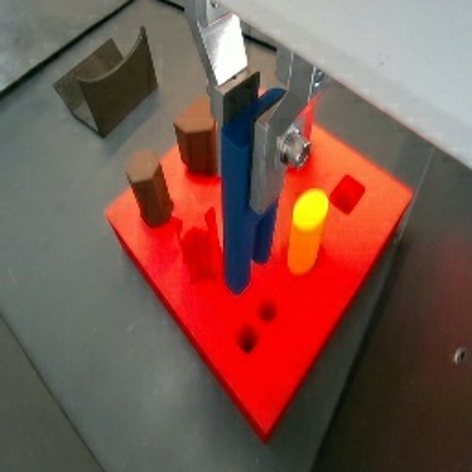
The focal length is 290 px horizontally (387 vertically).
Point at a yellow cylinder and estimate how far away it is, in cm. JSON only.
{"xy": [306, 231], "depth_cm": 22.1}
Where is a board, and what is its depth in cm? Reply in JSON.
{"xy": [305, 360], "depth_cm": 22.6}
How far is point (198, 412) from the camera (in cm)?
26.2
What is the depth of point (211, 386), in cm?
27.1
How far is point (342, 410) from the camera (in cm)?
24.5
